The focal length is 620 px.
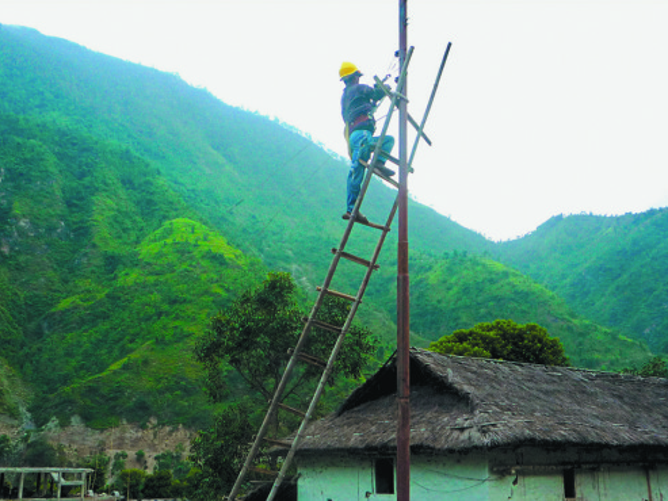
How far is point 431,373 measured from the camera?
1180 centimetres

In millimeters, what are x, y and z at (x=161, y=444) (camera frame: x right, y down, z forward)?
(-10556, 11978, 38741)

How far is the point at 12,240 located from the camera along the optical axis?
5728cm

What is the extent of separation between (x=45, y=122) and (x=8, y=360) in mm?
45917

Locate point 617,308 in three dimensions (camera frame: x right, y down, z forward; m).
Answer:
(33.43, 6.80, 70.78)

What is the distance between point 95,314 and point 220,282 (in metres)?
10.2

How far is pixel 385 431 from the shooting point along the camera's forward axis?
442 inches

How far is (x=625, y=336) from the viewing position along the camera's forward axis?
5991 centimetres

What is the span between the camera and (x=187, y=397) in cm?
4124

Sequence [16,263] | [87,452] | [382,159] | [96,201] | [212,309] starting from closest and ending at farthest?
[382,159] < [87,452] < [212,309] < [16,263] < [96,201]

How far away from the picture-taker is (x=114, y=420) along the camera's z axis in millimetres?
39636

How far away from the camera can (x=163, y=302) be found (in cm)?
4849

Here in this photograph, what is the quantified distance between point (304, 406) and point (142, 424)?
18996mm

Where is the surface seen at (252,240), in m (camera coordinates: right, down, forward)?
(-9.50, -1.20, 73.28)

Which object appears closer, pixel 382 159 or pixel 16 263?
pixel 382 159

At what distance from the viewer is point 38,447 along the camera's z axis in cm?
3749

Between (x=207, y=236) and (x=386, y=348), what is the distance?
20405 millimetres

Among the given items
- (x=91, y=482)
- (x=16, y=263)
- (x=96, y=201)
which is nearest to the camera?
(x=91, y=482)

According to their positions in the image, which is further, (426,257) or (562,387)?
(426,257)

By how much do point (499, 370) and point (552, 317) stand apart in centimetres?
4867

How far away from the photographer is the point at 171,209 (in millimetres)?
69442

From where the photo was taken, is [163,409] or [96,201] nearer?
[163,409]

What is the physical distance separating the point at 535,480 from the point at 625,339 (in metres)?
51.1
